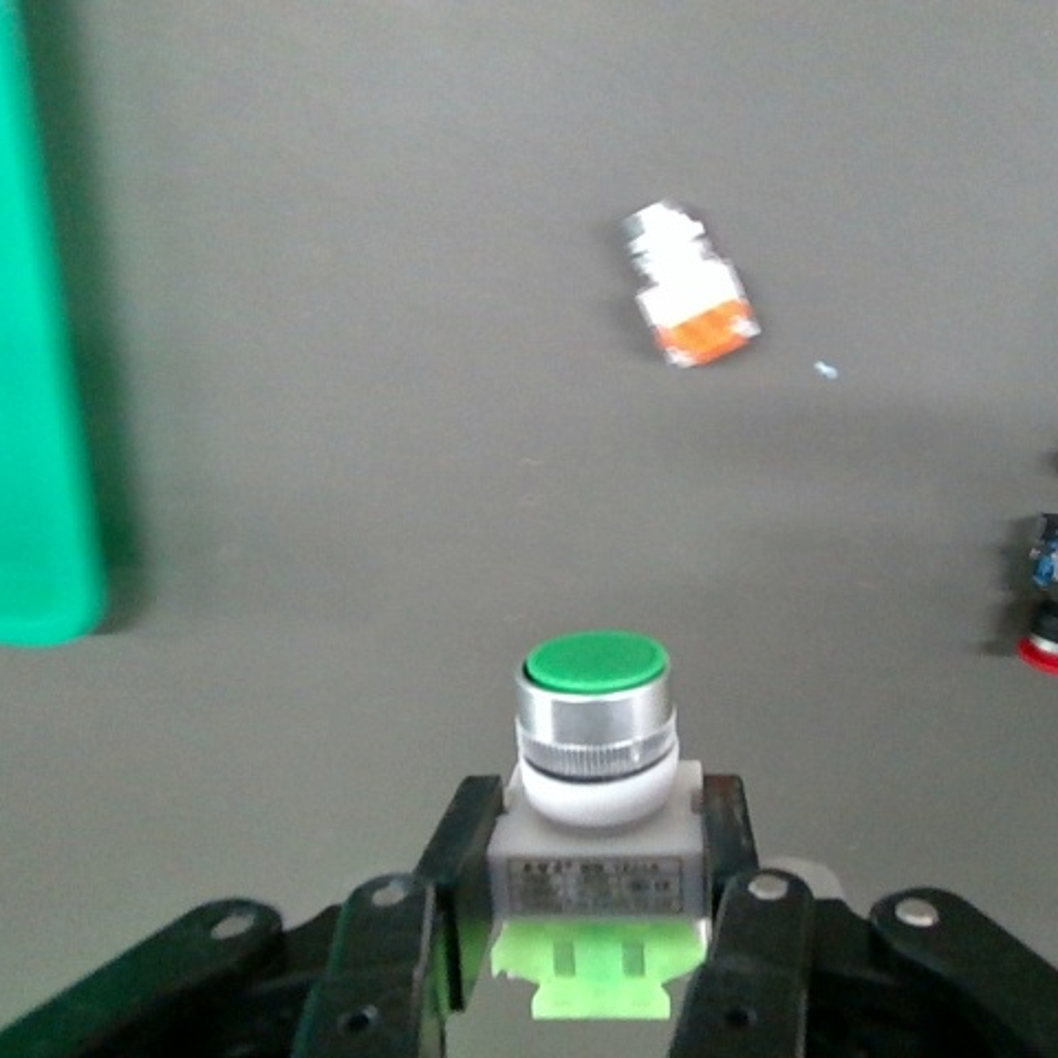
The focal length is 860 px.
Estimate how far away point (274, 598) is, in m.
0.45
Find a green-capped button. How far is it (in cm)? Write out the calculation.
Pixel: (585, 662)
Opposite edges: (525, 662), (666, 662)
Size in pixels = 666 - 525 = 141 px
Real size ~ 2.3 cm
Distance from the camera = focal length * real size / size in pixels = 860 * 2.3 / 141 = 14.0 cm
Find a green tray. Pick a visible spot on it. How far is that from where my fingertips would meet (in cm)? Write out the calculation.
Where the fingertips would meet: pixel (603, 861), depth ~ 16.4 cm
Green tray: pixel (20, 523), depth ~ 42.9 cm
Ahead = object depth - fingertip depth = 42.9 - 16.4 = 26.5 cm
Right of the fingertips ~ -31.2 cm
Down from the fingertips ~ -7.0 cm
Straight-line distance = sqrt(ahead**2 + right**2 + down**2) = sqrt(26.5**2 + (-31.2)**2 + (-7.0)**2) = 41.5 cm
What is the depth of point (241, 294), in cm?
38.4
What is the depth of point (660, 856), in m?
0.13
